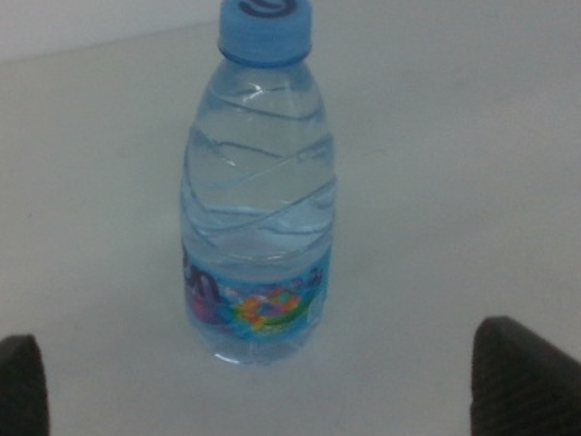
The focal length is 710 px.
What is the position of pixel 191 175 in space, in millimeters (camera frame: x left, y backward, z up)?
(39, -277, 17)

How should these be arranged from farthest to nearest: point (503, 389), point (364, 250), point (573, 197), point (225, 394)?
point (573, 197) > point (364, 250) > point (225, 394) > point (503, 389)

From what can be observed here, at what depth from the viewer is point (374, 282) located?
377mm

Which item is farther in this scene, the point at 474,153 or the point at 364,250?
the point at 474,153

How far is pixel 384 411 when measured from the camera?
31.7cm

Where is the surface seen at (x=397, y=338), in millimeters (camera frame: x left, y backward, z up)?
(-51, -349, -58)

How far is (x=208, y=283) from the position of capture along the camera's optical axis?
0.997 ft

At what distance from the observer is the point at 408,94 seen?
524 mm

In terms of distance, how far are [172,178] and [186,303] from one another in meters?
0.121

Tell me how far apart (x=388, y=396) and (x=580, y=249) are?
0.497ft

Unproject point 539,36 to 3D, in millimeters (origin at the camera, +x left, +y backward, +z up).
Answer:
(-205, -598, 150)

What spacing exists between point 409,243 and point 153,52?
0.282 m

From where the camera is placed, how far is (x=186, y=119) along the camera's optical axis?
48.9cm

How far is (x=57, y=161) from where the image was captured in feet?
1.459

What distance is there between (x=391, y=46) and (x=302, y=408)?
0.356 metres

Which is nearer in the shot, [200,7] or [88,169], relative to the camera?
[88,169]

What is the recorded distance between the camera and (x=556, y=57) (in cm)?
57.2

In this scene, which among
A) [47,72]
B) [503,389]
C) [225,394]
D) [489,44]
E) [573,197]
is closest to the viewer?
[503,389]

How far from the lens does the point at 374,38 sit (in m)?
0.593

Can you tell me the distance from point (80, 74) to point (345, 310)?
298mm

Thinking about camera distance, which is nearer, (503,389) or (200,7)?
(503,389)

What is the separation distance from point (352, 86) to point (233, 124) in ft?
0.955

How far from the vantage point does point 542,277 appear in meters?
0.385
